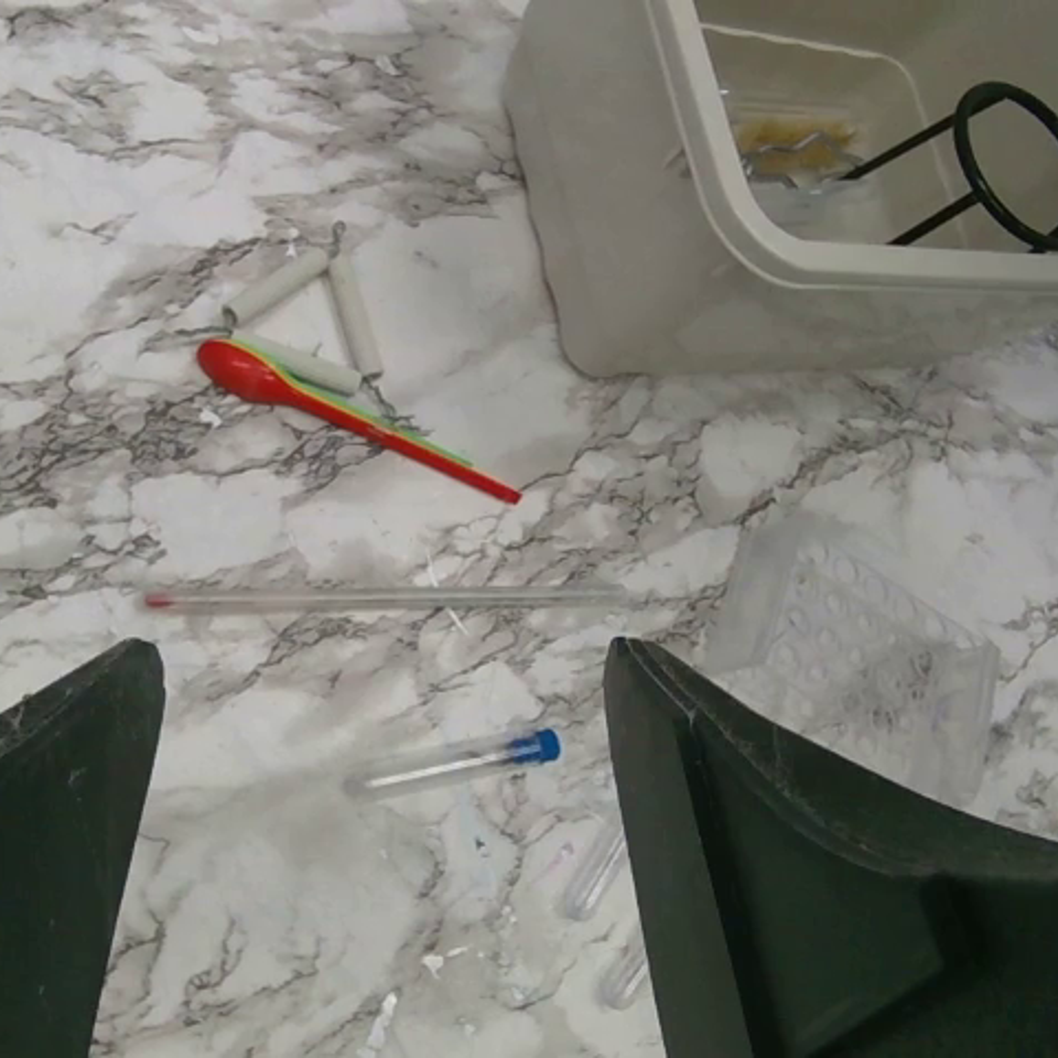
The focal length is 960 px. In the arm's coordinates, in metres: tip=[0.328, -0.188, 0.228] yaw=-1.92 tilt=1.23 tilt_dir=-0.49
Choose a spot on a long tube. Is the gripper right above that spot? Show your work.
Long tube: at (188, 600)
Where the gripper would land: (185, 775)
Offset right in the picture ≈ -0.004 m
Offset up in the picture ≈ 0.061 m
Picture right, in the arm's axes = (cos(yaw), sin(yaw)) = (cos(-1.92), sin(-1.92)) = (-0.342, -0.940)
Picture up, in the arm's axes = (-sin(yaw), cos(yaw)) = (0.940, -0.342)
Move = offset right · picture right + offset up · picture up = -0.004 · (-0.342, -0.940) + 0.061 · (0.940, -0.342) = (0.059, -0.017) m
New position = tip + move = (0.328, -0.188) + (0.059, -0.017) = (0.387, -0.205) m
Length of the move = √(0.059² + (-0.017)²) = 0.061 m
Lined up (within 0.02 m)? 0.061 ≥ 0.02, so no
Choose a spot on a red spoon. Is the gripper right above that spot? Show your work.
Red spoon: at (241, 369)
Where the gripper would land: (185, 775)
Offset right in the picture ≈ 0.007 m
Offset up in the picture ≈ 0.153 m
Picture right, in the arm's axes = (cos(yaw), sin(yaw)) = (cos(-1.92), sin(-1.92)) = (-0.342, -0.940)
Picture up, in the arm's axes = (-sin(yaw), cos(yaw)) = (0.940, -0.342)
Move = offset right · picture right + offset up · picture up = 0.007 · (-0.342, -0.940) + 0.153 · (0.940, -0.342) = (0.141, -0.059) m
New position = tip + move = (0.328, -0.188) + (0.141, -0.059) = (0.469, -0.247) m
Length of the move = √(0.141² + (-0.059)²) = 0.153 m
Lined up (within 0.02 m)? 0.153 ≥ 0.02, so no
